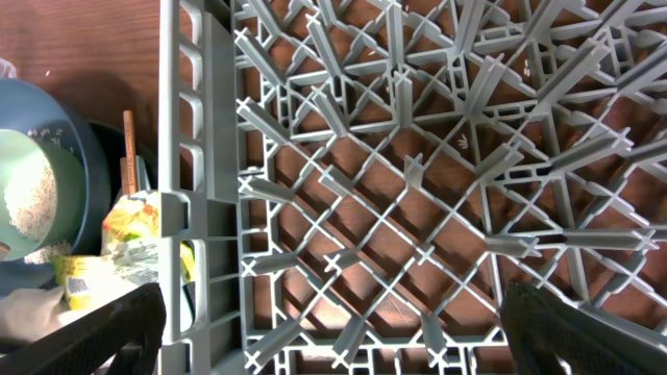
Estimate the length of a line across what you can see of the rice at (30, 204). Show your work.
True size ~ 7.4 cm
Edges: (30, 160), (30, 239)
Apparent size = 239 - 160 = 79 px
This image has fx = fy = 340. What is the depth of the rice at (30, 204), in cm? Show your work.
Depth = focal length * true size / apparent size = 340 * 7.4 / 79 = 31.8 cm
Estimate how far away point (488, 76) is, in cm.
20.2
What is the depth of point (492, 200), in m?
0.263
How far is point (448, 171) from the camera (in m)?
0.275
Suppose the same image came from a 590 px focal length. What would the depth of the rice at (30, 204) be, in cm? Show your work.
Depth = focal length * true size / apparent size = 590 * 7.4 / 79 = 55.3 cm
